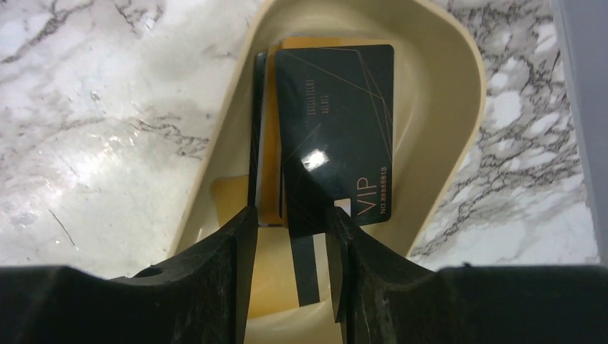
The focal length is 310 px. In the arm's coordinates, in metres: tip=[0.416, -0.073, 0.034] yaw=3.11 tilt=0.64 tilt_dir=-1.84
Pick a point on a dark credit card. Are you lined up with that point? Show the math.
Dark credit card: at (334, 80)
Spot straight below the gripper: (292, 212)
Gap right in the image ≈ 0.018 m
Gap up in the image ≈ 0.061 m
Image right, in the arm's axes = (cos(yaw), sin(yaw)) = (cos(3.11), sin(3.11)) = (-1.000, 0.032)
Image up, in the arm's axes = (-sin(yaw), cos(yaw)) = (-0.032, -1.000)
Move = gap right × image right + gap up × image up = 0.018 × (-1.000, 0.032) + 0.061 × (-0.032, -1.000) = (-0.020, -0.060) m
Goal = tip + move = (0.416, -0.073) + (-0.020, -0.060) = (0.396, -0.133) m
Distance to move = √((-0.020)² + (-0.060)²) = 0.063 m
Lined up (within 0.02 m)? 0.063 ≥ 0.02, so no
